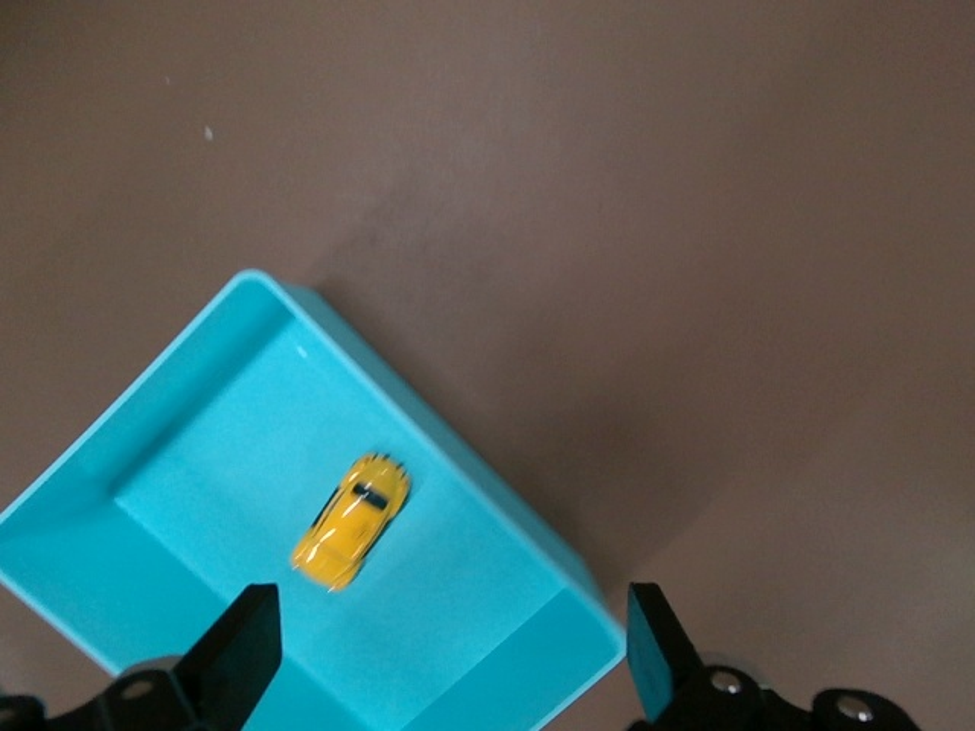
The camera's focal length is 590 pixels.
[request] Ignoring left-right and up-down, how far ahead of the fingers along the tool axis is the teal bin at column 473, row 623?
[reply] 283 millimetres
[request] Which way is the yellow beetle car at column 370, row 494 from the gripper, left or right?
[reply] left
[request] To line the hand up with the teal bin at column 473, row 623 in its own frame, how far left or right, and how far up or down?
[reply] 5 millimetres left, then 160 millimetres down
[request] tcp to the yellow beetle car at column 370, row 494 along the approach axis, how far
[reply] 247 millimetres
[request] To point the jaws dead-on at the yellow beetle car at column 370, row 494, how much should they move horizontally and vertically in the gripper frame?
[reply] 75 millimetres left, then 45 millimetres down
